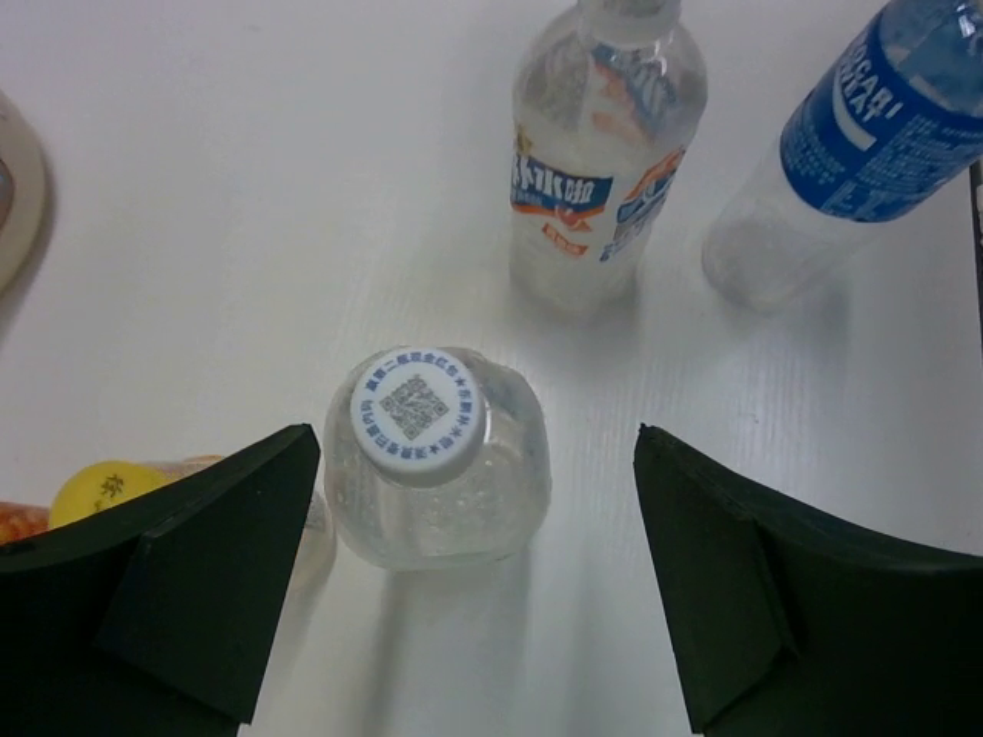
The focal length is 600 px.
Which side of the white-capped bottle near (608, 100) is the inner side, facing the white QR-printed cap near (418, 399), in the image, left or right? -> left
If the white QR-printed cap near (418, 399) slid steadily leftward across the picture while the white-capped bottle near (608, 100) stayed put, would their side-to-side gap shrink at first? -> no
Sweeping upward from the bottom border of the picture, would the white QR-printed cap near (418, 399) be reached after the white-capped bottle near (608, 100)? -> no
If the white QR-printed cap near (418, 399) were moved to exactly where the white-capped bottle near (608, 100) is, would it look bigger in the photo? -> no
